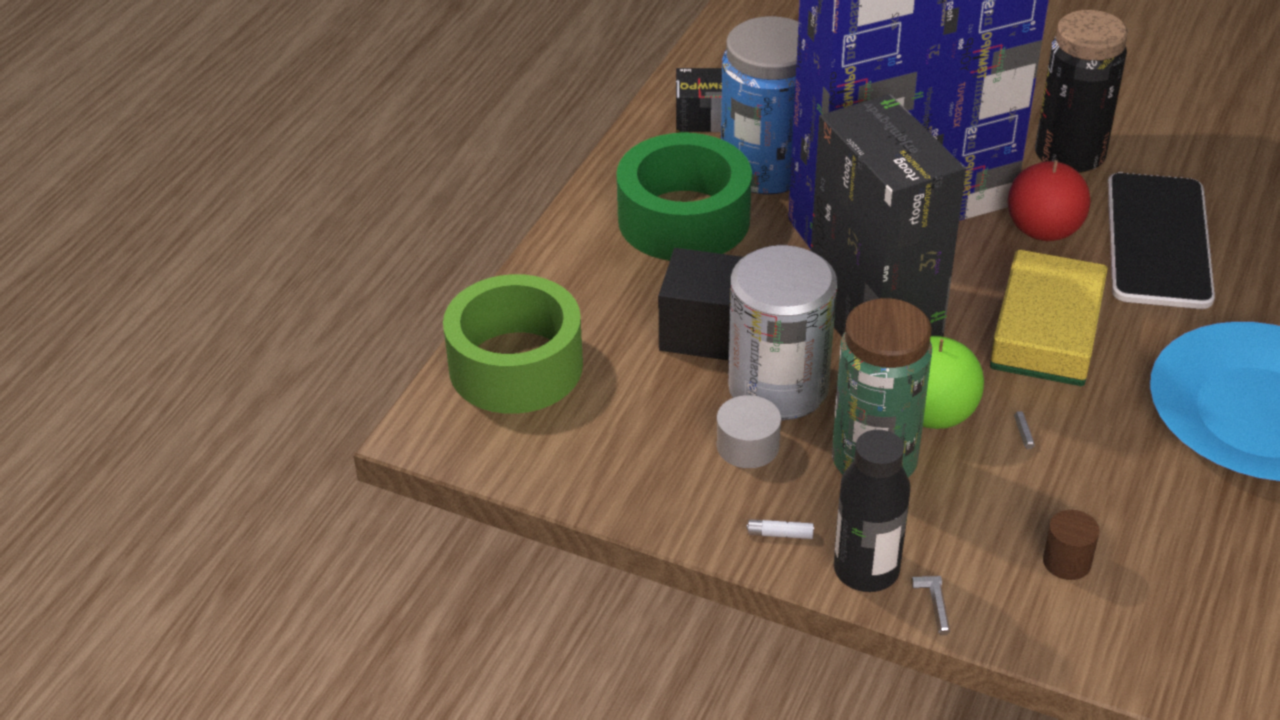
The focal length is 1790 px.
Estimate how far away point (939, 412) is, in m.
1.258
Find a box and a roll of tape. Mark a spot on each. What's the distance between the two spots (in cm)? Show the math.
Box: at (886, 209), depth ≈ 123.2 cm
Roll of tape: at (683, 173), depth ≈ 148.9 cm
Offset across the image ≈ 14.3 cm
Depth offset = 148.9 - 123.2 = 25.7 cm
Total distance = √(offset across the image² + depth offset²) = √(14.3² + 25.7²) = 29.4 cm
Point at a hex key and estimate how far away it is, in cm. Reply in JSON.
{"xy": [936, 600], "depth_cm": 117.0}
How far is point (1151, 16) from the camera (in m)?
1.685
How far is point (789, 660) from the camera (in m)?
2.137
